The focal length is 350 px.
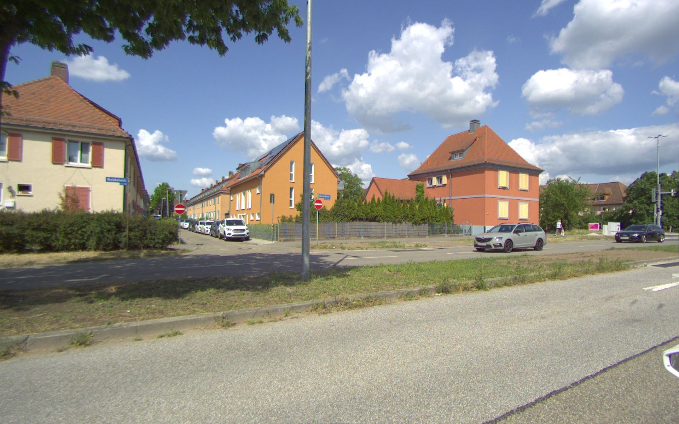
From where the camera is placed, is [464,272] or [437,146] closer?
[464,272]

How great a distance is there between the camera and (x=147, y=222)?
16212 millimetres

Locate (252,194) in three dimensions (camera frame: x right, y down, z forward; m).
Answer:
(-10.40, -2.21, 40.37)

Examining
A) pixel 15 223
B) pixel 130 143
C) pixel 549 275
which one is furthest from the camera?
pixel 130 143

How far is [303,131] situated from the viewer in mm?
7573

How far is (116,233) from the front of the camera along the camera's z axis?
15.0 metres

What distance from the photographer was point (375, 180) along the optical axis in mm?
35238

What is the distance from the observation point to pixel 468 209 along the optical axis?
32576mm

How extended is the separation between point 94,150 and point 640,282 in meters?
25.9

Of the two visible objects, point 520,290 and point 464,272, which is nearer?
point 520,290

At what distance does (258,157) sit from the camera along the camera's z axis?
48.5m

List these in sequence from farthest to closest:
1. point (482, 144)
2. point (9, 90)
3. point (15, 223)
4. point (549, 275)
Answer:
point (482, 144), point (15, 223), point (549, 275), point (9, 90)

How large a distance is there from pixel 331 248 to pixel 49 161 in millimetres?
17141

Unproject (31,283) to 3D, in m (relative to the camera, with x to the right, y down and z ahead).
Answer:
(-6.91, 1.47, 7.74)

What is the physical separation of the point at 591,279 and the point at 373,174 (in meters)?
28.3

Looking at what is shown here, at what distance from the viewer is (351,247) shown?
18.4m

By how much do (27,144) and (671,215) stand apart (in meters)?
96.0

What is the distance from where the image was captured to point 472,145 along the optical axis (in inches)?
1357

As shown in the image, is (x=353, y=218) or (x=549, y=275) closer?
(x=549, y=275)

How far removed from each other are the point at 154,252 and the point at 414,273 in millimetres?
12450

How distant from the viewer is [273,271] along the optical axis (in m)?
8.47

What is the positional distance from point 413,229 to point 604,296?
22.7 metres

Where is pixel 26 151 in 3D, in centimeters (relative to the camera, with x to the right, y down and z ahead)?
(-1762, -337, 1944)
